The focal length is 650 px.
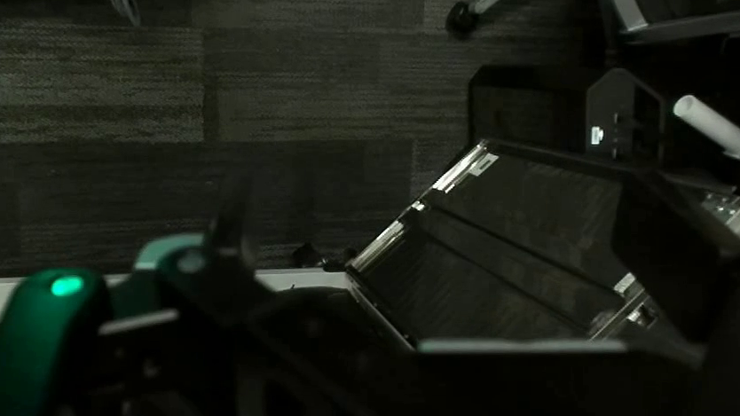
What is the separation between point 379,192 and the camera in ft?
4.476

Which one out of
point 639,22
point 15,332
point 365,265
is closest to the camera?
point 15,332

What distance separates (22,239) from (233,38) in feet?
1.787

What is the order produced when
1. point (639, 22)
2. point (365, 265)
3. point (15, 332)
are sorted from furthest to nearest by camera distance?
point (365, 265) → point (639, 22) → point (15, 332)

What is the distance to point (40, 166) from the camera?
45.29 inches

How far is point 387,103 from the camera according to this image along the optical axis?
133.0 cm

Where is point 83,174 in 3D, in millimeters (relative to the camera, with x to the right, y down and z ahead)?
(-534, -63, 1176)

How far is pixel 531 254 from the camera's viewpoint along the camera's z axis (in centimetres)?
98.7

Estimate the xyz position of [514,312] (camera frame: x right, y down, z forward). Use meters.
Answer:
(0.195, 0.143, 0.917)

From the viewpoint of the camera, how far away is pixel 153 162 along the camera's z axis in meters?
1.212

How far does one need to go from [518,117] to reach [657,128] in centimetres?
24.4

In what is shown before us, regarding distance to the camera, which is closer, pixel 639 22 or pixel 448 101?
pixel 639 22

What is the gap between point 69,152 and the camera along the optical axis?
1161mm

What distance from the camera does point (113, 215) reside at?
3.964ft

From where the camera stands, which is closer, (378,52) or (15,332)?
(15,332)

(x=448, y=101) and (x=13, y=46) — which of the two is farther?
(x=448, y=101)

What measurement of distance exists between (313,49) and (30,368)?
1.225 metres

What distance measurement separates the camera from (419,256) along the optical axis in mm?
1167

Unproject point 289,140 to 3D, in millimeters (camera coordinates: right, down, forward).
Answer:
(-161, -135, 1284)

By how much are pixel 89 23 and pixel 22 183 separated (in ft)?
1.038

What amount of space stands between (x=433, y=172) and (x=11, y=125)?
0.827m

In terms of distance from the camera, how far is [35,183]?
1153mm

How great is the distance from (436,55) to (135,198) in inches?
26.25
